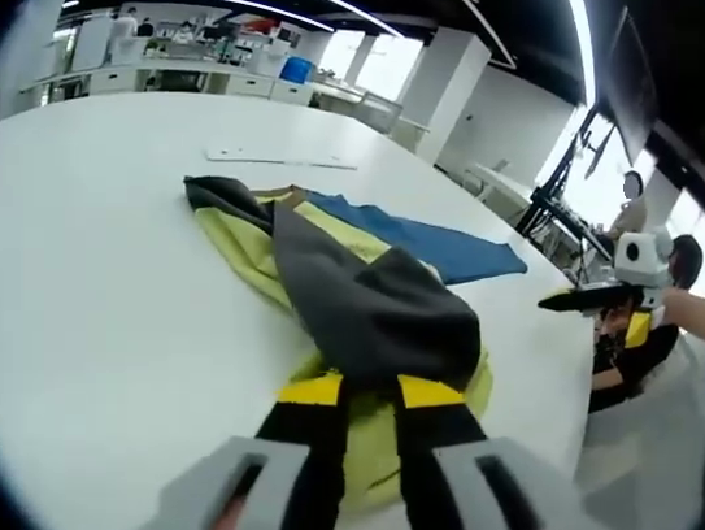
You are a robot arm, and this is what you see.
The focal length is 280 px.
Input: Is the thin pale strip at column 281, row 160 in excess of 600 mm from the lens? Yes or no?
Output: No.
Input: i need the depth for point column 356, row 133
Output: 83.6 cm.
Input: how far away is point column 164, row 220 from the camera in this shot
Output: 21.9 cm.
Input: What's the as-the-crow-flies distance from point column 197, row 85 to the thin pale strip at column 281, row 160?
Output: 305.4 cm.
